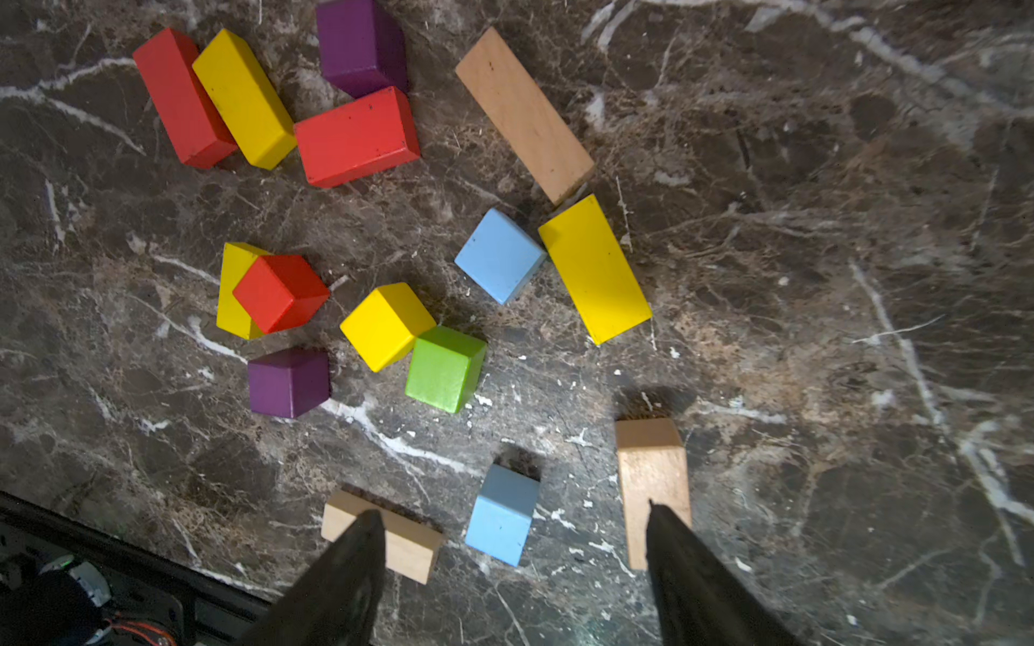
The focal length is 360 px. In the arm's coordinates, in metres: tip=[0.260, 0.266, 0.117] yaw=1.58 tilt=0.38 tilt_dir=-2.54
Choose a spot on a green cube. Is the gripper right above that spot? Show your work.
Green cube: at (447, 362)
Spot straight below the gripper: (559, 388)
Offset right in the image: about -0.052 m
Offset up in the image: about 0.019 m
Image right, in the arm's axes = (cos(yaw), sin(yaw)) = (cos(1.58), sin(1.58)) = (-0.009, 1.000)
Image up, in the arm's axes = (-sin(yaw), cos(yaw)) = (-1.000, -0.009)
Move = offset right * image right + offset up * image up = -0.052 * (-0.009, 1.000) + 0.019 * (-1.000, -0.009) = (-0.019, -0.052) m
New position = tip + move = (0.260, 0.266) + (-0.019, -0.052) = (0.241, 0.214) m
Distance to move = sqrt((-0.019)^2 + (-0.052)^2) = 0.055 m
Lined up (within 0.02 m)? 0.055 >= 0.02, so no
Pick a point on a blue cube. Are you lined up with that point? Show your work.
Blue cube: at (501, 257)
Spot straight below the gripper: (559, 388)
Offset right in the image: about -0.024 m
Offset up in the image: about 0.066 m
Image right, in the arm's axes = (cos(yaw), sin(yaw)) = (cos(1.58), sin(1.58)) = (-0.009, 1.000)
Image up, in the arm's axes = (-sin(yaw), cos(yaw)) = (-1.000, -0.009)
Move = offset right * image right + offset up * image up = -0.024 * (-0.009, 1.000) + 0.066 * (-1.000, -0.009) = (-0.066, -0.025) m
New position = tip + move = (0.260, 0.266) + (-0.066, -0.025) = (0.194, 0.241) m
Distance to move = sqrt((-0.066)^2 + (-0.025)^2) = 0.071 m
Lined up (within 0.02 m)? 0.071 >= 0.02, so no
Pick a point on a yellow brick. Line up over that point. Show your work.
Yellow brick: at (583, 247)
Spot straight below the gripper: (559, 388)
Offset right in the image: about 0.012 m
Offset up in the image: about 0.071 m
Image right, in the arm's axes = (cos(yaw), sin(yaw)) = (cos(1.58), sin(1.58)) = (-0.009, 1.000)
Image up, in the arm's axes = (-sin(yaw), cos(yaw)) = (-1.000, -0.009)
Move = offset right * image right + offset up * image up = 0.012 * (-0.009, 1.000) + 0.071 * (-1.000, -0.009) = (-0.071, 0.011) m
New position = tip + move = (0.260, 0.266) + (-0.071, 0.011) = (0.189, 0.277) m
Distance to move = sqrt((-0.071)^2 + 0.011^2) = 0.072 m
Lined up before the move (within 0.02 m)? 0.072 >= 0.02, so no
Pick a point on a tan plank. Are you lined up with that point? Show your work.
Tan plank: at (493, 75)
Spot straight below the gripper: (559, 388)
Offset right in the image: about -0.032 m
Offset up in the image: about 0.143 m
Image right, in the arm's axes = (cos(yaw), sin(yaw)) = (cos(1.58), sin(1.58)) = (-0.009, 1.000)
Image up, in the arm's axes = (-sin(yaw), cos(yaw)) = (-1.000, -0.009)
Move = offset right * image right + offset up * image up = -0.032 * (-0.009, 1.000) + 0.143 * (-1.000, -0.009) = (-0.143, -0.033) m
New position = tip + move = (0.260, 0.266) + (-0.143, -0.033) = (0.117, 0.233) m
Distance to move = sqrt((-0.143)^2 + (-0.033)^2) = 0.147 m
Lined up (within 0.02 m)? 0.147 >= 0.02, so no
